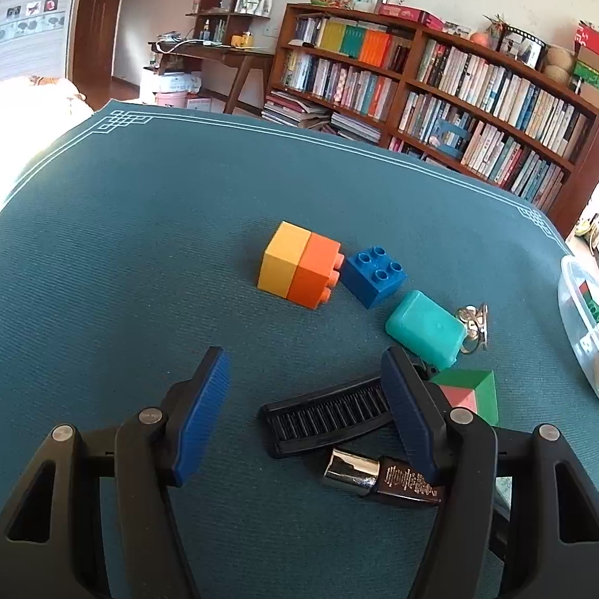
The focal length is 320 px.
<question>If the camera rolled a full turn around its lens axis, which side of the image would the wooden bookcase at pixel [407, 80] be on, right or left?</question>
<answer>right</answer>
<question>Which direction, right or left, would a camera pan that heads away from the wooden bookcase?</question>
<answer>left</answer>
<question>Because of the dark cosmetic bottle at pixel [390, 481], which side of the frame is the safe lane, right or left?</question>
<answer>left</answer>
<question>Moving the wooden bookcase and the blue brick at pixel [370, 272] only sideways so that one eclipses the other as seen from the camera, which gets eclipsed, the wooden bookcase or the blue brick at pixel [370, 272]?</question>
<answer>the wooden bookcase</answer>
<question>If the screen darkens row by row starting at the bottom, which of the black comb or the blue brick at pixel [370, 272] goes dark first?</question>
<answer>the black comb</answer>
